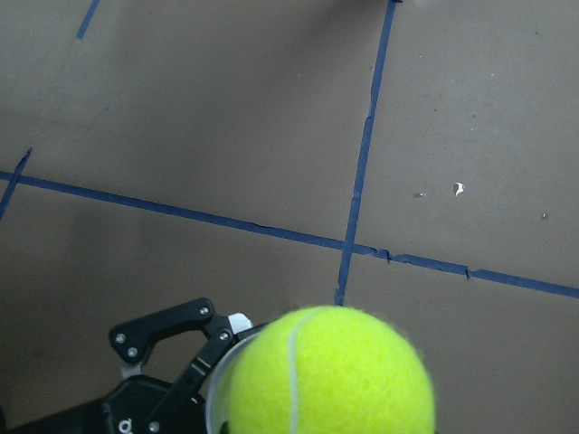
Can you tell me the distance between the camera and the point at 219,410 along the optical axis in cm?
21.4

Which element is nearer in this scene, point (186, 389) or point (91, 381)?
point (186, 389)

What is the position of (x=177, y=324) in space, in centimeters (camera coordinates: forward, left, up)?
(24.7, 6.6, -6.4)

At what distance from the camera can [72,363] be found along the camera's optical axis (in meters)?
0.426

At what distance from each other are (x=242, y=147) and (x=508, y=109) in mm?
318

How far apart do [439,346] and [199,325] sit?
0.883 feet

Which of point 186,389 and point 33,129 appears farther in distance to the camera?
point 33,129

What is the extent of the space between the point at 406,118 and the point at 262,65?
191 mm

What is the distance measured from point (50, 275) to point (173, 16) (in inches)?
14.24

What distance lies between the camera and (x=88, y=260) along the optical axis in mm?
459

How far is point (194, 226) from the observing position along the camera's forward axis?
1.529ft

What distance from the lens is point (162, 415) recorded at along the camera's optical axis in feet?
0.691

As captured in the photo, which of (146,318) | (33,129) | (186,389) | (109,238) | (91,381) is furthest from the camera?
(33,129)

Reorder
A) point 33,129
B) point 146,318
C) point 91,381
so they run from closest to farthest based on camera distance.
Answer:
1. point 146,318
2. point 91,381
3. point 33,129

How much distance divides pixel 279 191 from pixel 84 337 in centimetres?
25.7

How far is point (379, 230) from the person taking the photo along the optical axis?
0.456 metres

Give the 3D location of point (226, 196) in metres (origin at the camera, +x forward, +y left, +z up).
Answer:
(0.475, 0.073, 0.022)

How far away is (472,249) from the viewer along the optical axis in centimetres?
44.5

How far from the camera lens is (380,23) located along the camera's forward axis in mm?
539

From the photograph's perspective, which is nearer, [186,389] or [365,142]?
[186,389]

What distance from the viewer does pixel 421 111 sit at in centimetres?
49.8

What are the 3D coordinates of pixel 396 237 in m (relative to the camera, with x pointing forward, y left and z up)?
(0.453, -0.115, -0.024)

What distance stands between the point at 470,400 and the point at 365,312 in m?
0.127
